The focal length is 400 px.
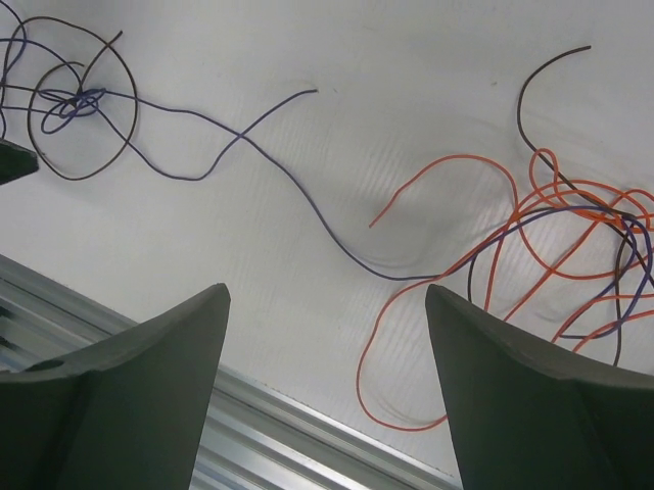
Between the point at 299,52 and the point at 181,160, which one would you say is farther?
the point at 181,160

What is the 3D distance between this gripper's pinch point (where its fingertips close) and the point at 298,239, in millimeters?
150

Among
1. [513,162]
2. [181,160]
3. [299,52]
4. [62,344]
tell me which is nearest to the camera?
[513,162]

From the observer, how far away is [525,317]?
0.27 m

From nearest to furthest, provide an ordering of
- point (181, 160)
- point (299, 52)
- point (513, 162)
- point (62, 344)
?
point (513, 162) → point (299, 52) → point (181, 160) → point (62, 344)

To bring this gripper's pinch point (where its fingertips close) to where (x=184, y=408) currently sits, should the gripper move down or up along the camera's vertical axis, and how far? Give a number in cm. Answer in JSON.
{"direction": "down", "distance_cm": 2.7}

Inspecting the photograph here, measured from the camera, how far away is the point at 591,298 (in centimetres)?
25.7

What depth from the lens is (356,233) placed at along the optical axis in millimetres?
285

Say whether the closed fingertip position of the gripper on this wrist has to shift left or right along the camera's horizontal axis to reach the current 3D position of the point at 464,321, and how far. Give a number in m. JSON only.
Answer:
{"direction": "right", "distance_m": 0.037}

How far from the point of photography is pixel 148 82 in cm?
30.3

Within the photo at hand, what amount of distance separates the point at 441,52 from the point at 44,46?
30.7cm

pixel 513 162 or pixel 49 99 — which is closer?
pixel 513 162

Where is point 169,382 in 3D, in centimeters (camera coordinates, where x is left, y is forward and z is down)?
(3.9, 9.5, 3.4)

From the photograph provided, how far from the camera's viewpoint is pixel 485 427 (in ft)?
0.31

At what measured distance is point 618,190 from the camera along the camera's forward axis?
9.59 inches

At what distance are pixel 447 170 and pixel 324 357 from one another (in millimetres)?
163

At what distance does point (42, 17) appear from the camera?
12.29 inches

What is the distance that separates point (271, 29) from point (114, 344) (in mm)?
255

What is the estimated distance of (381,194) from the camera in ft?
0.91

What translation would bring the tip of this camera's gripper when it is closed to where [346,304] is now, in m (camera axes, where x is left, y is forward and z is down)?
(-0.012, 0.145, 0.028)

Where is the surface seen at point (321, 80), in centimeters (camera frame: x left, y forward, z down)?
(0.8, 27.6, -11.1)

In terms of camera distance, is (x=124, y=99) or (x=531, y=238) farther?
(x=124, y=99)

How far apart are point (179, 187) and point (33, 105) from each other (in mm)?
146

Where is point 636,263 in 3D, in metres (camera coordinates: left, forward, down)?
(-0.187, 0.247, 0.014)

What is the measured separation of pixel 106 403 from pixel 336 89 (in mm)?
248

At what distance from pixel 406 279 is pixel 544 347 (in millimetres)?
186

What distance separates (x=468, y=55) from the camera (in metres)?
0.25
